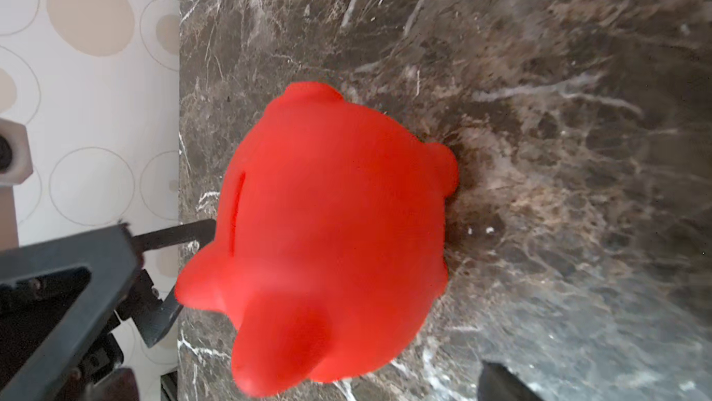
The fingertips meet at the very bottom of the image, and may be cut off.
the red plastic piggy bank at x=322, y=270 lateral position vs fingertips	0.4 centimeters right
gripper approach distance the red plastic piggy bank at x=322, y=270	3.2 centimeters
